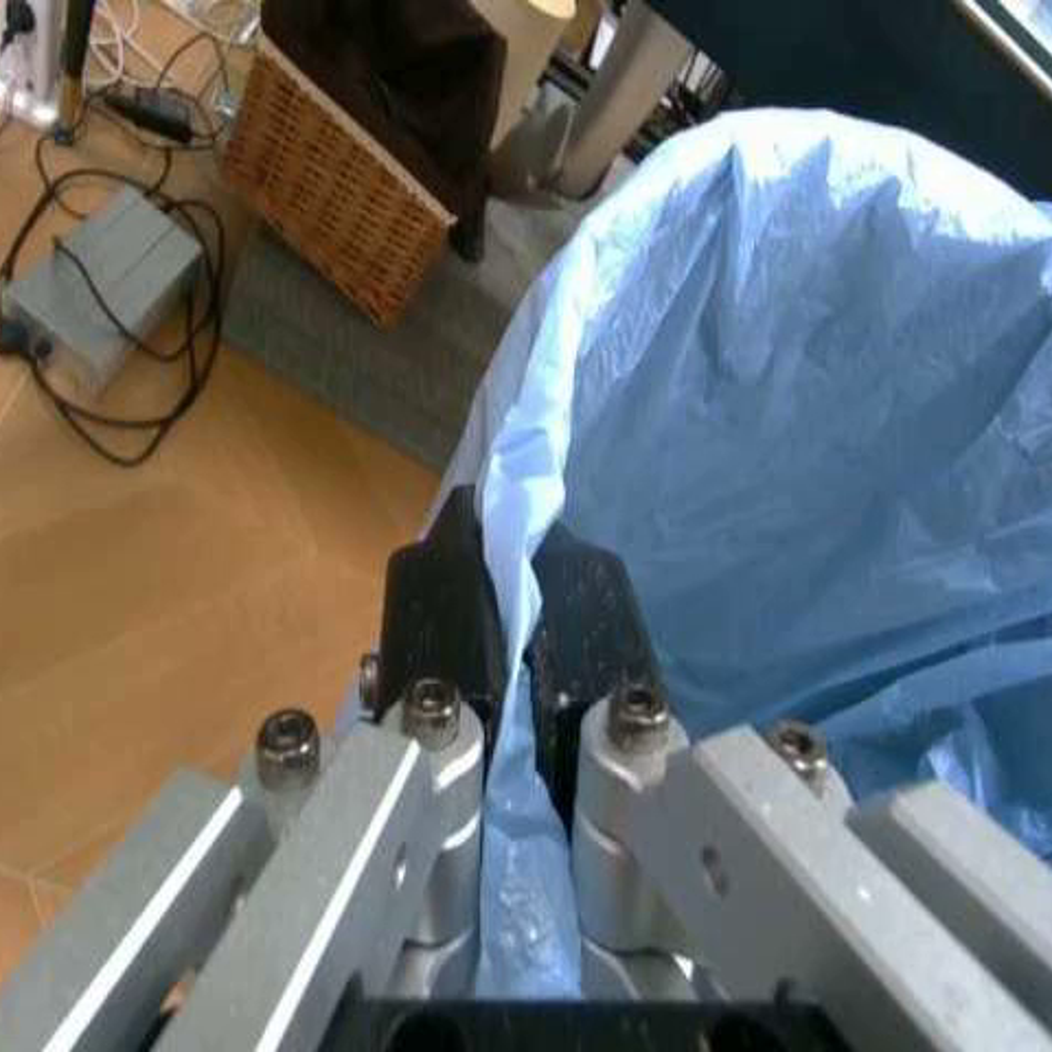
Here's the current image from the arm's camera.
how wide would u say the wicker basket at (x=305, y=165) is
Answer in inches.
6.9 inches
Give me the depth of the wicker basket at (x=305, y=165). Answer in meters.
0.935 meters
